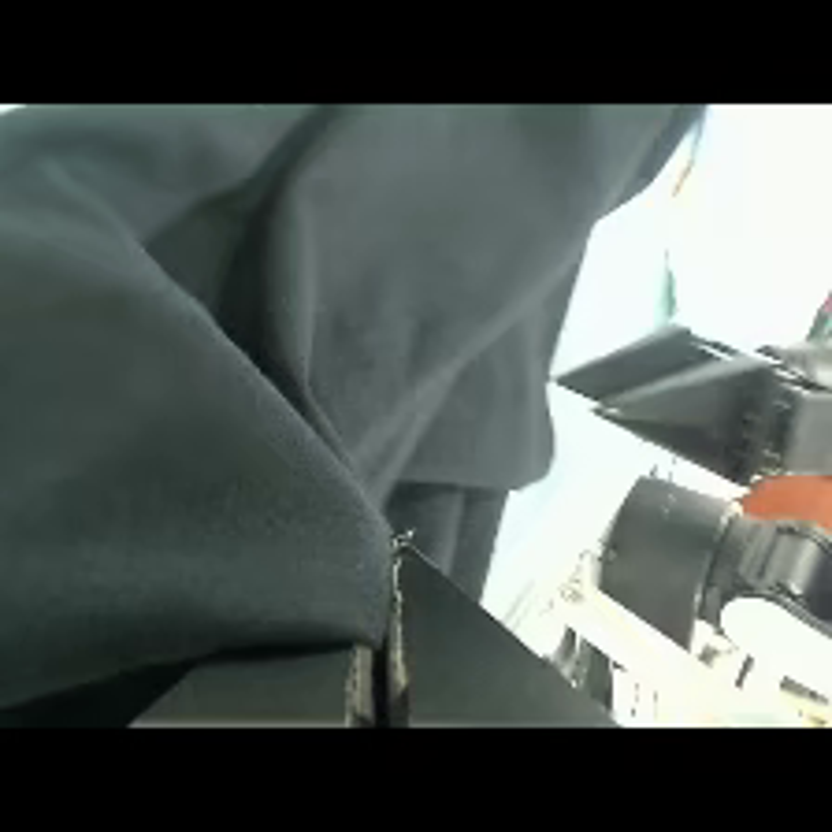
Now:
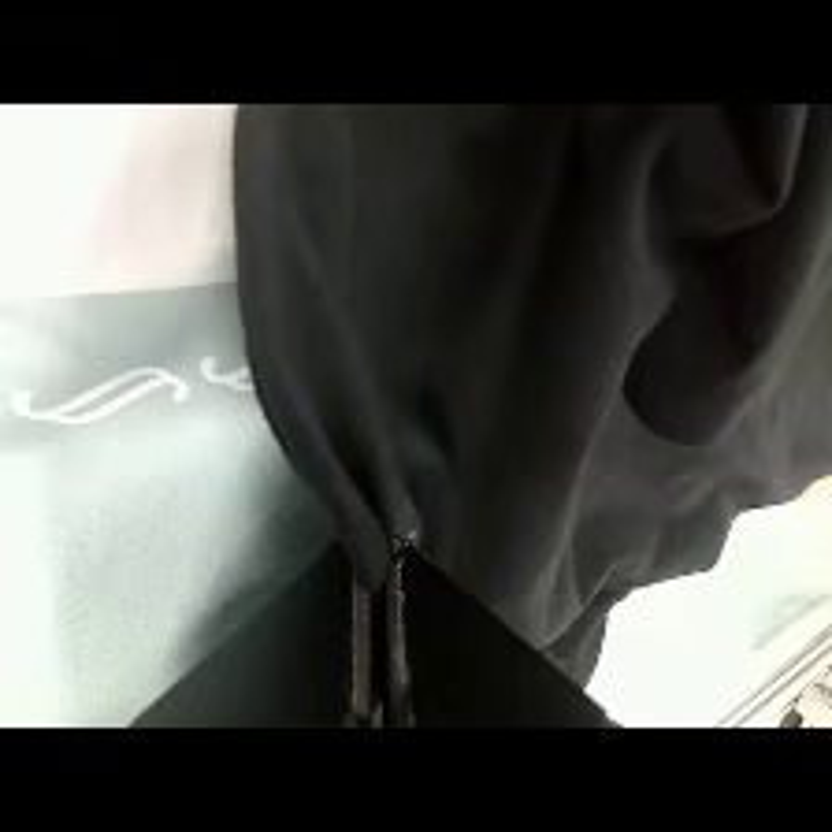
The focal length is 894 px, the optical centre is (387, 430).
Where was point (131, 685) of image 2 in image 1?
out of view
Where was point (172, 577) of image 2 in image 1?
out of view
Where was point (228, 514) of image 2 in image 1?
out of view
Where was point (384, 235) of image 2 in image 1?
out of view
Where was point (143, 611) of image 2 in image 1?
out of view
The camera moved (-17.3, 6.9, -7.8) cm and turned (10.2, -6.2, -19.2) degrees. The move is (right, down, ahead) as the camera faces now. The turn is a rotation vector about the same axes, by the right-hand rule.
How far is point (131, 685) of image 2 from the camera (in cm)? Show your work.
In image 1: out of view, so can't triangulate
Estimated depth ~ 19.2 cm
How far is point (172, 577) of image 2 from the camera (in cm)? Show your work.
In image 1: out of view, so can't triangulate
Estimated depth ~ 18.6 cm
